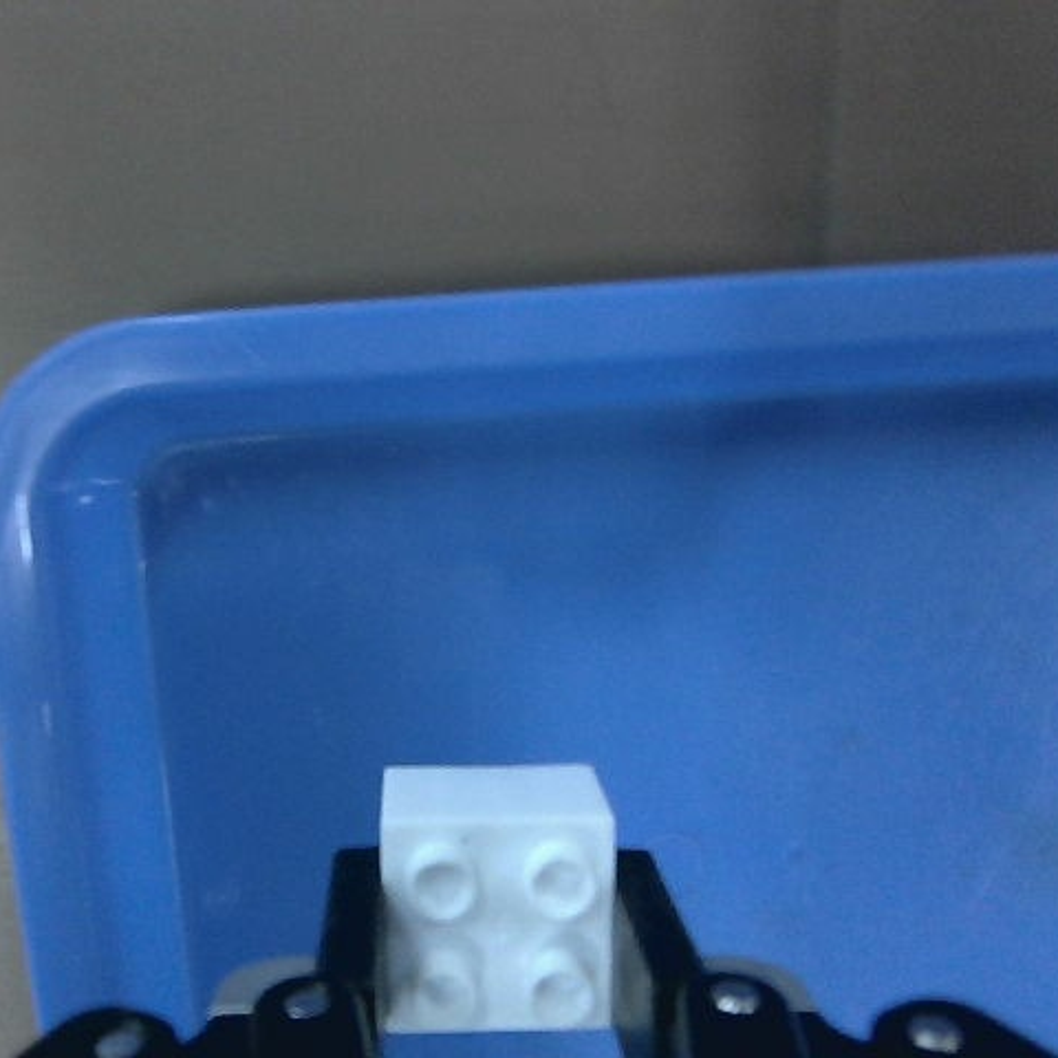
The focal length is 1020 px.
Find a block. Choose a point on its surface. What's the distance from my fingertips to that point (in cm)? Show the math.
Where the fingertips would meet: pixel (503, 899), depth ~ 16.0 cm
Block: pixel (494, 854), depth ~ 13.9 cm
Forward = object depth - fingertip depth = 13.9 - 16.0 = -2.1 cm
Right of the fingertips ~ -0.3 cm
Down from the fingertips ~ -1.4 cm
Distance = sqrt(forward**2 + right**2 + down**2) = sqrt((-2.1)**2 + (-0.3)**2 + (-1.4)**2) = 2.5 cm
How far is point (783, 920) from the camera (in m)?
0.249
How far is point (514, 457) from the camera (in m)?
0.229
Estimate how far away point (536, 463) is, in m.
0.229
